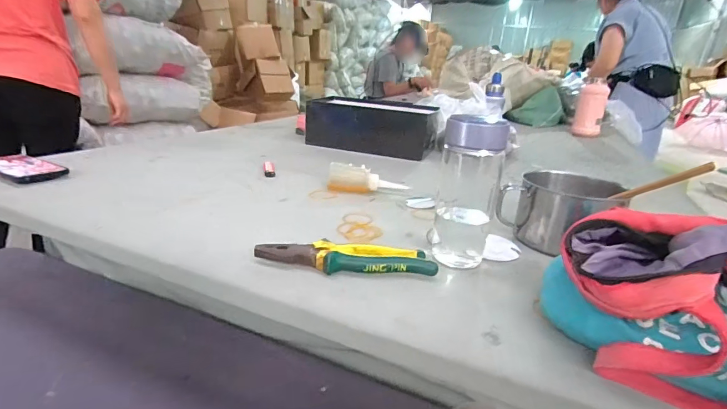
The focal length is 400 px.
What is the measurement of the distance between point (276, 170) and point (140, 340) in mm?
371

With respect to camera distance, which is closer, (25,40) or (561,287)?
(561,287)

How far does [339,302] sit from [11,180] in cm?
56.6

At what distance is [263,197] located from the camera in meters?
0.657

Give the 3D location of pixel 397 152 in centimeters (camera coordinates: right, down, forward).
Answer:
(8.4, -12.7, 98.3)

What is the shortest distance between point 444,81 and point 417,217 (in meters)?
1.252

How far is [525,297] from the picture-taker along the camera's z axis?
1.399 feet

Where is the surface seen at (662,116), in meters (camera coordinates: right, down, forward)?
(1.343, -0.392, 1.798)

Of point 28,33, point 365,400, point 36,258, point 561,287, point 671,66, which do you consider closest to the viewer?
point 561,287

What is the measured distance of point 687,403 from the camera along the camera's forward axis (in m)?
0.300

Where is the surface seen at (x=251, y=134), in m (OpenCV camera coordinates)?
(-0.313, -0.195, 1.122)

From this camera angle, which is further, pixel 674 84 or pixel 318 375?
pixel 674 84

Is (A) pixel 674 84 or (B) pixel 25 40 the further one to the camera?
(A) pixel 674 84

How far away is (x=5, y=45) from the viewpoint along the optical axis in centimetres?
118.6

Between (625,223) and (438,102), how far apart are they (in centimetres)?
91.5

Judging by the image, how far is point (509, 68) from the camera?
1.667 meters

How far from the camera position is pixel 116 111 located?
1321 millimetres

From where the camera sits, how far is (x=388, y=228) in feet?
1.907

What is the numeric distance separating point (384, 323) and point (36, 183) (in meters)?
0.595

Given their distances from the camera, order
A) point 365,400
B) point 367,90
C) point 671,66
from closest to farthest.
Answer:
1. point 365,400
2. point 671,66
3. point 367,90

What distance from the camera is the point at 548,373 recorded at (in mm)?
324

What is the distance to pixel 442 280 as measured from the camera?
448 mm

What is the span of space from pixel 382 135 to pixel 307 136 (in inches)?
7.98
